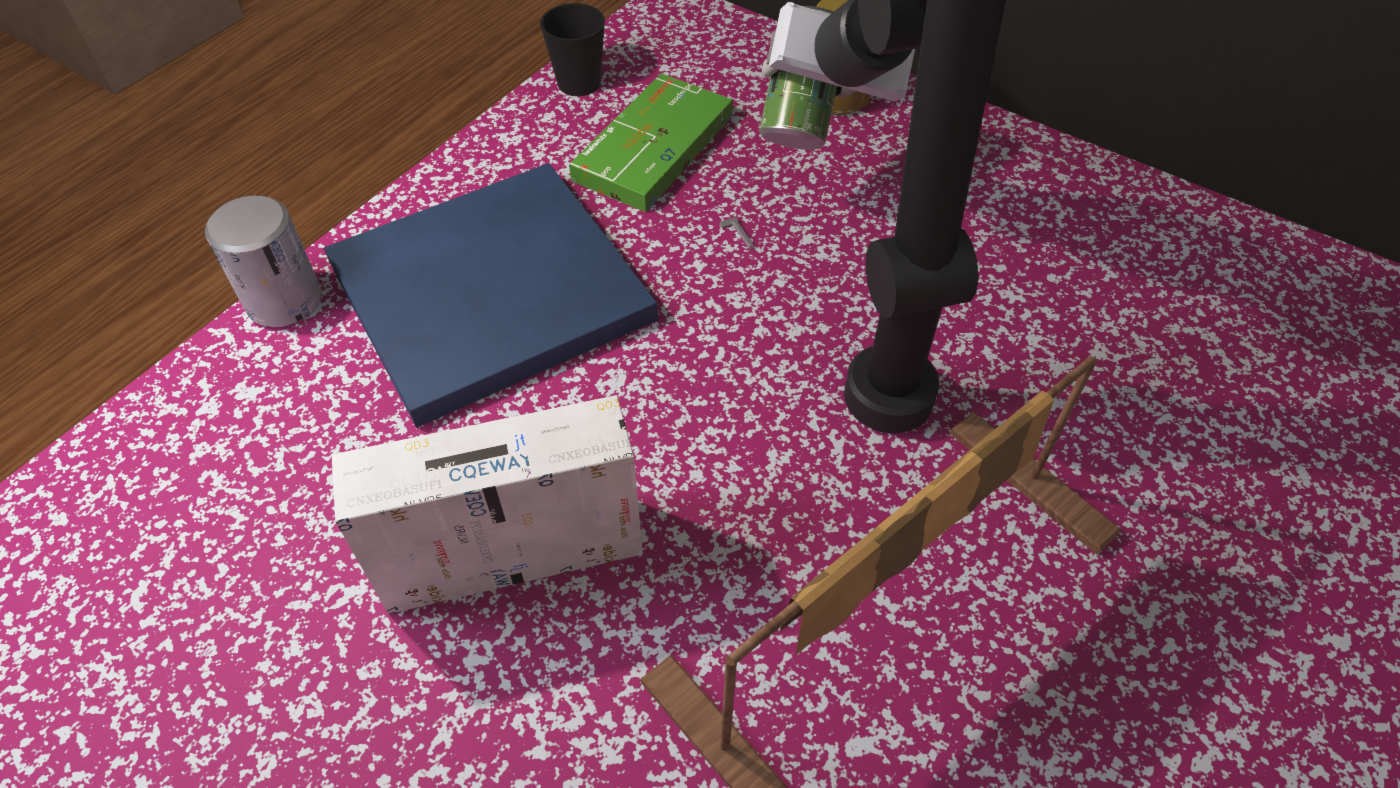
> Say which is nearer to the lens: the box seen at [651, 142] or the can seen at [264, 260]. Return JSON.
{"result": "can"}
> Can you see whether the spot at [644, 24] or the hex key seen at [738, 229] is farther from the camera? Return JSON.
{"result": "spot at [644, 24]"}
> In this picture, how far from the camera is the spot at [547, 556] (inches)? Return JSON.
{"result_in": 31.4}
> is the cup seen at [578, 54] nearer to camera compared to the spot at [232, 59]
Return JSON.
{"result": true}
> Would you say the spot at [491, 574] sits under 48 in away from the camera? Return JSON.
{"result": true}
> From this vantage point, how far off is the spot at [953, 261] (inches)? Return JSON.
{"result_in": 30.4}
